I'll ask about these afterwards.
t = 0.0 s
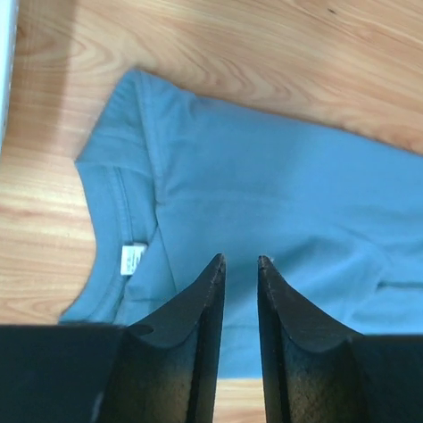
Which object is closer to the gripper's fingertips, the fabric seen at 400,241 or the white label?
The white label.

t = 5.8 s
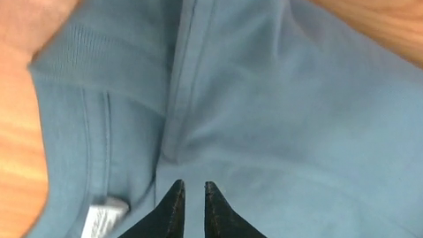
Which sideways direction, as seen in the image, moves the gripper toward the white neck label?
Left.

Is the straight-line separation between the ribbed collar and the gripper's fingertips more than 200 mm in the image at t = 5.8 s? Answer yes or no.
No.

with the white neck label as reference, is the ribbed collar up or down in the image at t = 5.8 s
Up.

